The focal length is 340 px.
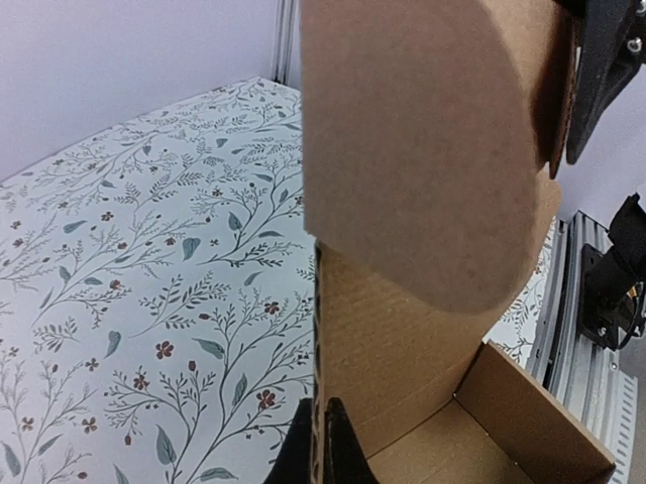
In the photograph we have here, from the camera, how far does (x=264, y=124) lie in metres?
0.567

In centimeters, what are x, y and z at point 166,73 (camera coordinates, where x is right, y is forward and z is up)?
(-29.1, 55.7, 30.9)

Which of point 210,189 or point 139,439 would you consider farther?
point 210,189

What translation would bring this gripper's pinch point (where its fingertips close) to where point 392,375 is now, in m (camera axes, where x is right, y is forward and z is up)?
(0.026, 0.023, 0.002)

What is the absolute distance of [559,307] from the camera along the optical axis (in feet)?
1.216

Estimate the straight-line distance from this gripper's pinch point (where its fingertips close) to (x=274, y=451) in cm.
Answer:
3.0

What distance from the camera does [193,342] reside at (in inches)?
10.70

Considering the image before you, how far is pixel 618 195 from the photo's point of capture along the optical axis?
1.544 feet

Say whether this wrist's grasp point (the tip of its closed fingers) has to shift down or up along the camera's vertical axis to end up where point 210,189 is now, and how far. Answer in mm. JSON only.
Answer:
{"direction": "up", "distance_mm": 113}

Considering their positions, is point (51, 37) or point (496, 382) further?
point (51, 37)

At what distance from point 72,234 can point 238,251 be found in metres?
0.208

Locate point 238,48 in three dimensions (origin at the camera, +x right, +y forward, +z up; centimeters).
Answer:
(-17.8, 66.2, 40.9)

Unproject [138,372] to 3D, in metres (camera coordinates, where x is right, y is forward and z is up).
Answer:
(-0.149, 0.241, -0.112)

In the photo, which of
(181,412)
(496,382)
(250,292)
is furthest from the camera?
(250,292)

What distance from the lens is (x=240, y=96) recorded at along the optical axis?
65.4 cm

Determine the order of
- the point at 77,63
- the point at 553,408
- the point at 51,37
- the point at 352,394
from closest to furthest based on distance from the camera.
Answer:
the point at 352,394
the point at 553,408
the point at 51,37
the point at 77,63

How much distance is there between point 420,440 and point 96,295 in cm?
30.6

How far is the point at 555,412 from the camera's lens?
0.418 feet

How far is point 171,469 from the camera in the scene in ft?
0.632

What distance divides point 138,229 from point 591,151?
2.352ft

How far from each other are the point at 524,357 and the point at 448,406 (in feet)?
0.547

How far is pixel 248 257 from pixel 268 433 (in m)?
0.179

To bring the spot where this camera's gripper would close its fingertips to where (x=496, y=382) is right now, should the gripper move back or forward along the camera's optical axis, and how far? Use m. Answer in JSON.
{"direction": "forward", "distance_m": 0.070}

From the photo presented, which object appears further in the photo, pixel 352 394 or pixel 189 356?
pixel 189 356

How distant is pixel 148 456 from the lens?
0.641ft

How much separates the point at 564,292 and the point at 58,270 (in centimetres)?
62.6

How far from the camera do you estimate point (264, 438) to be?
22.3cm
